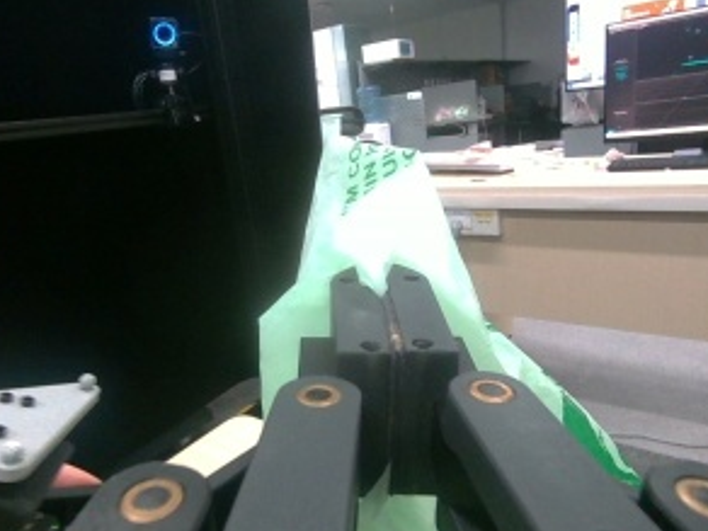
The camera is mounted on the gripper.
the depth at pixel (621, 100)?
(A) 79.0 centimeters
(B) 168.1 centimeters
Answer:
B
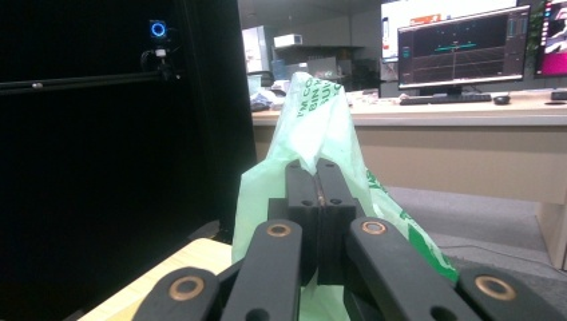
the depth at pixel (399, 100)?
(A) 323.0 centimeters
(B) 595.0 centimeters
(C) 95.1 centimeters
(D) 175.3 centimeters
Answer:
D
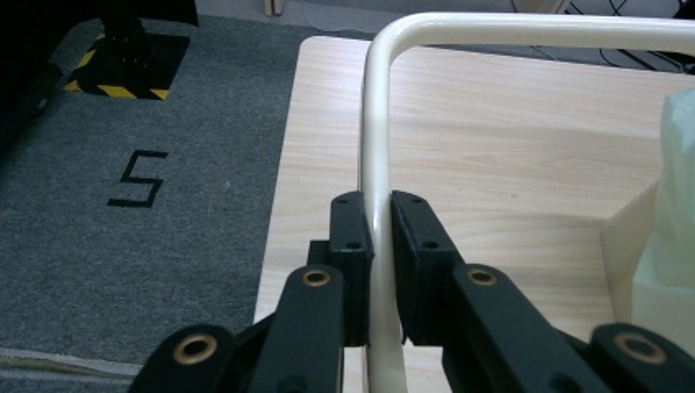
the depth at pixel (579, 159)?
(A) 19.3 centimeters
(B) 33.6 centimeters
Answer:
B
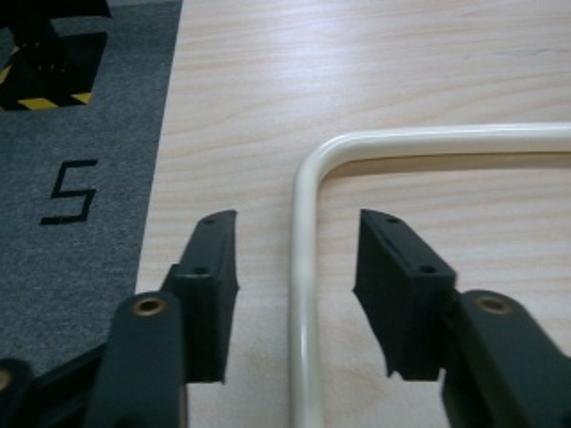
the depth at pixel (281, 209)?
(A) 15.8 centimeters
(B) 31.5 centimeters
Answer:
A
